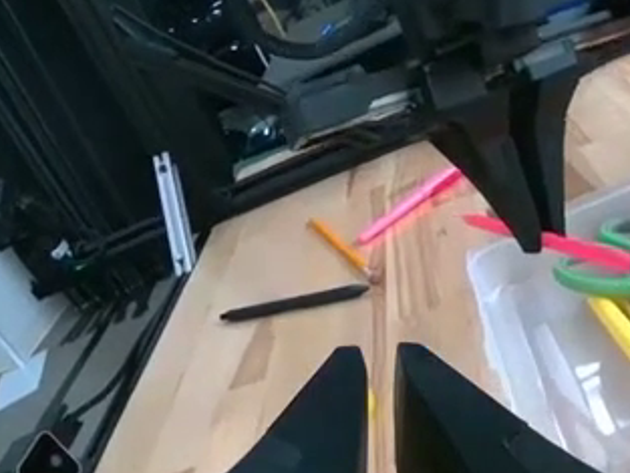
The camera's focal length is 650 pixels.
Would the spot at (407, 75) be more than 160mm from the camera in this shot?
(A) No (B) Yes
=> (B) Yes
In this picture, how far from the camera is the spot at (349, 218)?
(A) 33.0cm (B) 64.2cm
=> (B) 64.2cm
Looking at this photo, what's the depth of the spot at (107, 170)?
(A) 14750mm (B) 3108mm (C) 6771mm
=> (B) 3108mm
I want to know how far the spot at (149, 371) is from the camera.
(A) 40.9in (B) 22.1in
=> (B) 22.1in
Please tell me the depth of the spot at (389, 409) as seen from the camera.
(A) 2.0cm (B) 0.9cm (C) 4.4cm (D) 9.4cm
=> (D) 9.4cm
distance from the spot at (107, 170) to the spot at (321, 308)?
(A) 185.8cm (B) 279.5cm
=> (B) 279.5cm
